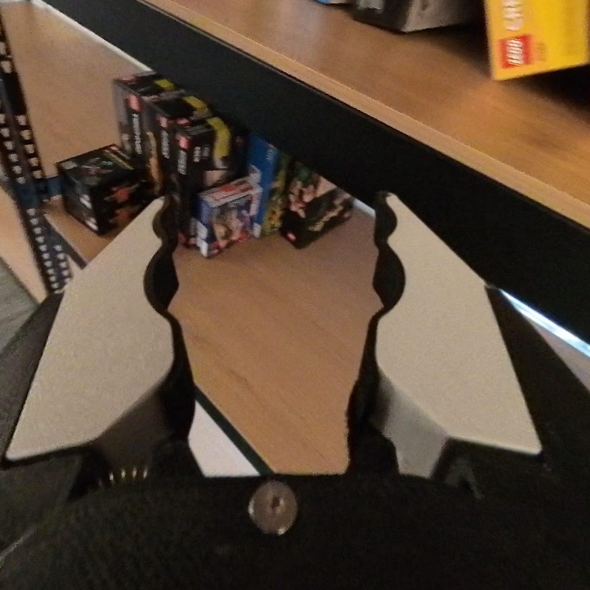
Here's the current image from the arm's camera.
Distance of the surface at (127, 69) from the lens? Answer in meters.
1.258
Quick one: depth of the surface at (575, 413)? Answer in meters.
0.071
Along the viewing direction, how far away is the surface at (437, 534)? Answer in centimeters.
5.4
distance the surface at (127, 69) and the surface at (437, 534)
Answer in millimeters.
1586
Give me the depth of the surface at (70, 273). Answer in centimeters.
99.0
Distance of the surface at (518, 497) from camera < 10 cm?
yes
